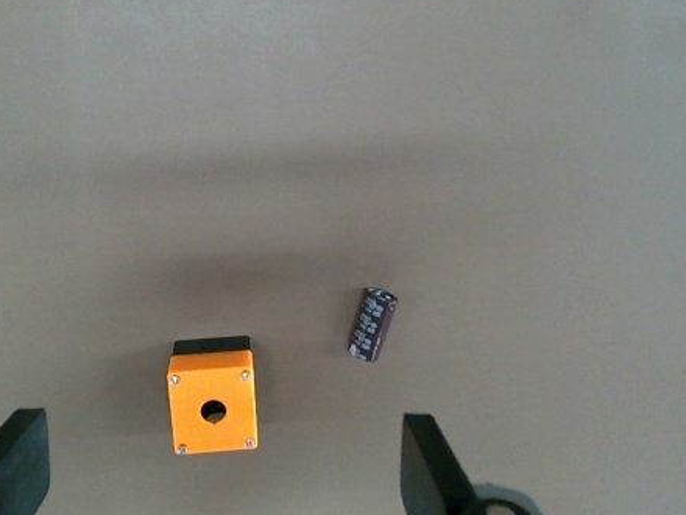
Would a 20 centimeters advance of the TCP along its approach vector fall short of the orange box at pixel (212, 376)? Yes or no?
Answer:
yes
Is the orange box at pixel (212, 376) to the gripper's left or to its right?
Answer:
left
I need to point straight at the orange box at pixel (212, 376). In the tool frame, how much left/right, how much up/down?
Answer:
left: 3.4 centimeters, down: 12.0 centimeters
